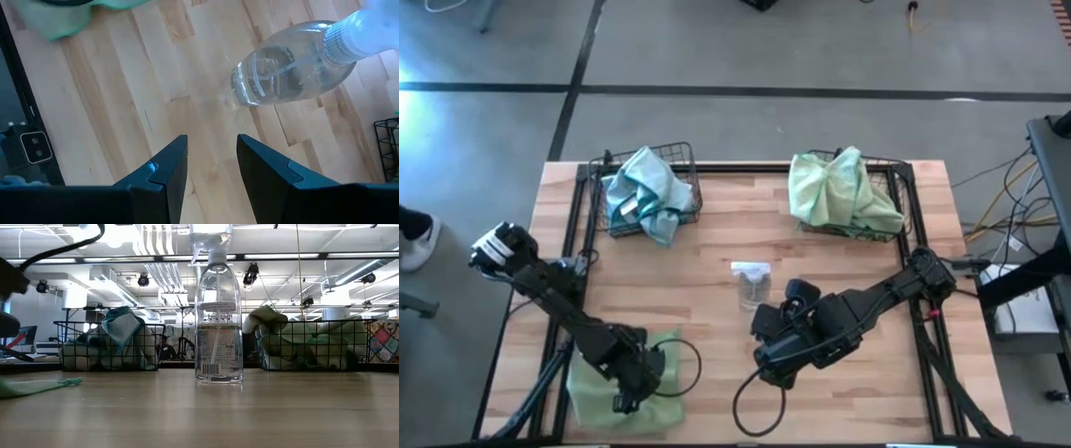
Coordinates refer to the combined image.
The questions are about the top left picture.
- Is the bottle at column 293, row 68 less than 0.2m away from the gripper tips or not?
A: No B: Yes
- B
